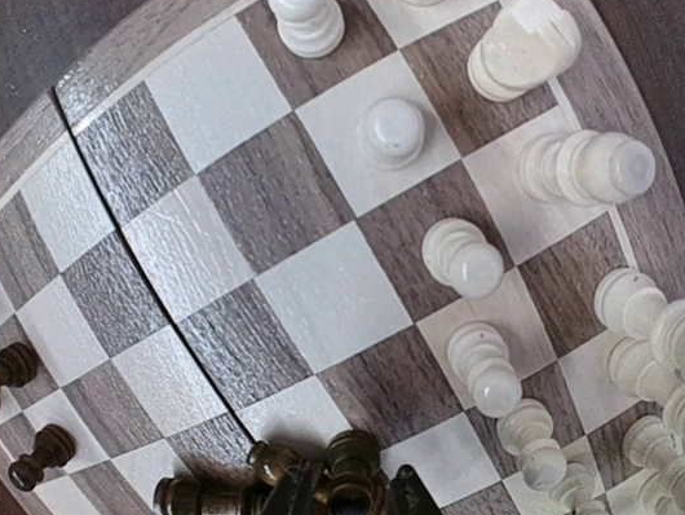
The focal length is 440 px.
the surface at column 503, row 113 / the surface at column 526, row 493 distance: 11.5 centimeters.
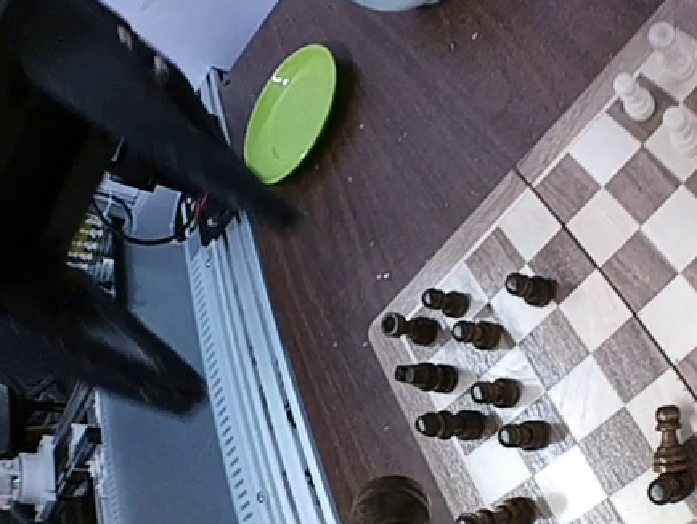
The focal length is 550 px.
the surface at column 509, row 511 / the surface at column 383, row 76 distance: 35.7 centimeters.
